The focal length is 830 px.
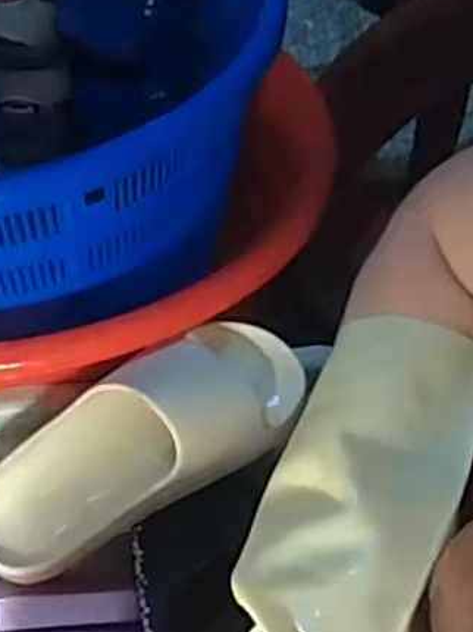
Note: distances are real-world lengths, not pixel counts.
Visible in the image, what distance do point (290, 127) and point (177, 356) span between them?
9.99 inches

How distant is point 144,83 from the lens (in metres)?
0.779

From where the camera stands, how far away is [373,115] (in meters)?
0.957

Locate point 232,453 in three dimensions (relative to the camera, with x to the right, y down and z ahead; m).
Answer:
(-0.003, 0.095, 0.566)

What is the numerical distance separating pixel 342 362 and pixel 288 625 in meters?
0.125

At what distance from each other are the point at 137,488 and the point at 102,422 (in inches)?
1.96

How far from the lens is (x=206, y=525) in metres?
0.577

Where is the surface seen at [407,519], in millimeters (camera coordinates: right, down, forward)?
(69, 83, 340)

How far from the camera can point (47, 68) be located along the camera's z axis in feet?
2.617

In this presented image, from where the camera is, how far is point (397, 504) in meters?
0.345

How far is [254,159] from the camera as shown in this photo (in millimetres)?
711

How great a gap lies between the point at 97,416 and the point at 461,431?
0.257m

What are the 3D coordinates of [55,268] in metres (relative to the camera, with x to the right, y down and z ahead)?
(-0.122, -0.031, 0.561)

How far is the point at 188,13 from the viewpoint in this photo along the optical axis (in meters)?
0.761

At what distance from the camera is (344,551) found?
333 mm

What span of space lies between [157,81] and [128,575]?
1.452 ft

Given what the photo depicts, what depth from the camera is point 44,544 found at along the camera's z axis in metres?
0.525

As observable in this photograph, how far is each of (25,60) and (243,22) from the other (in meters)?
0.202
